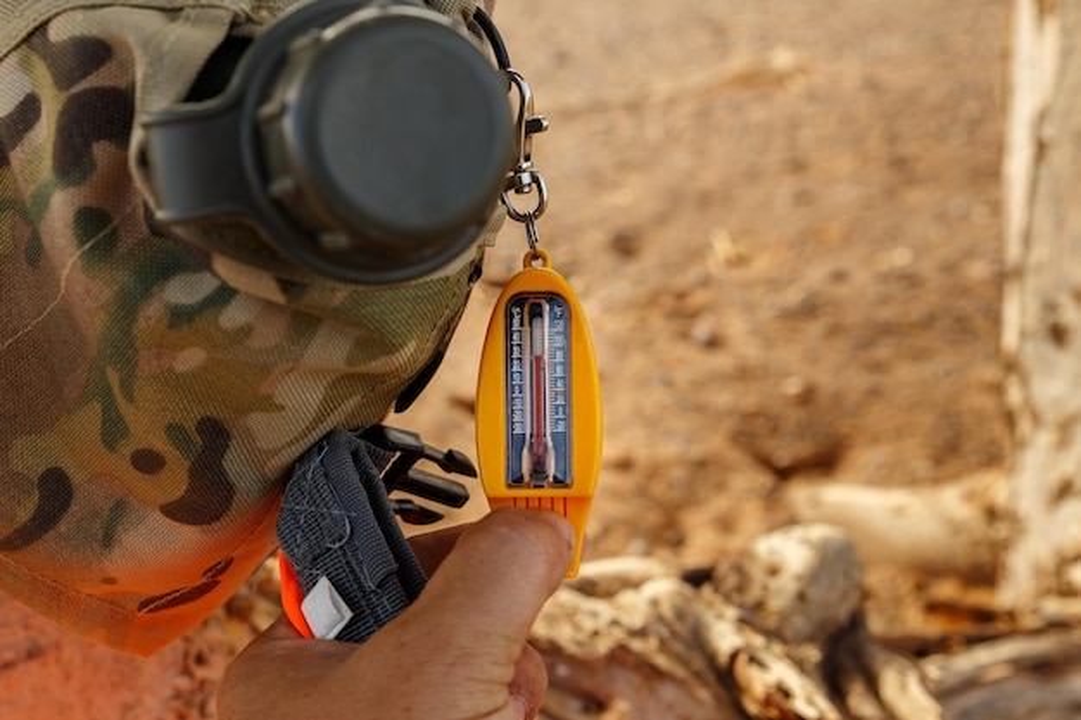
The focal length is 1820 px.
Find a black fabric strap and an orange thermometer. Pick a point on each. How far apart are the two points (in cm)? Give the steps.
Black fabric strap: at (349, 532), depth ≈ 42.5 cm
Orange thermometer: at (539, 401), depth ≈ 44.6 cm
Difference in the image plane ≈ 5.4 cm
Depth difference = 44.6 - 42.5 = 2.1 cm
Straight-line distance = √(difference in the image plane² + depth difference²) = √(5.4² + 2.1²) = 5.8 cm
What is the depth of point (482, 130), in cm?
37.9
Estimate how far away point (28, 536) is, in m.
0.463
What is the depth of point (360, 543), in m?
0.424
